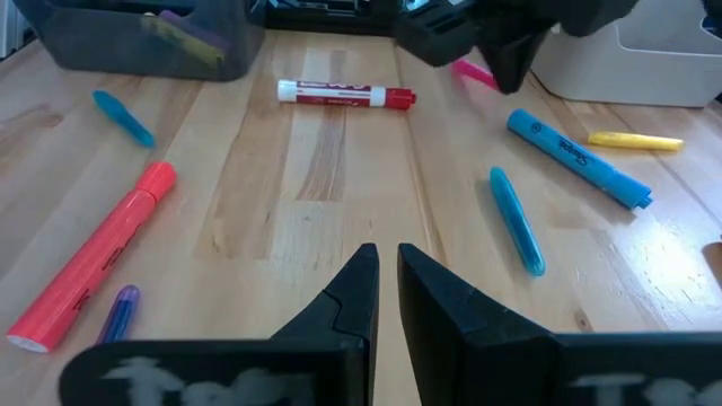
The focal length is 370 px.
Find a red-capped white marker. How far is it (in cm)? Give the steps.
Location: (297, 90)
Opposite edges: (277, 90), (416, 98)
Size in the image = √((416 − 277)² + (98 − 90)²) = 139 px
Actual size ≈ 12.1 cm
Depth = focal length × actual size ÷ size in the image = 370 × 12.1 ÷ 139 = 32.2 cm
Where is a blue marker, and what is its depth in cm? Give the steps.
Location: (627, 191)
Opposite edges: (509, 117), (649, 204)
Size in the image = √((649 − 509)² + (204 − 117)²) = 165 px
Actual size ≈ 12.0 cm
Depth = focal length × actual size ÷ size in the image = 370 × 12.0 ÷ 165 = 26.9 cm
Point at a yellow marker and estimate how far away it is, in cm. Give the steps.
Location: (607, 139)
Opposite edges: (589, 137), (682, 145)
Size in the image = √((682 − 589)² + (145 − 137)²) = 93 px
Actual size ≈ 8.3 cm
Depth = focal length × actual size ÷ size in the image = 370 × 8.3 ÷ 93 = 33.0 cm
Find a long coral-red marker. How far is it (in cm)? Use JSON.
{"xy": [38, 331], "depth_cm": 16.0}
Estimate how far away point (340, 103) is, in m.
0.324
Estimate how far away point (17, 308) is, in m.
0.179
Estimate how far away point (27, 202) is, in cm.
22.5
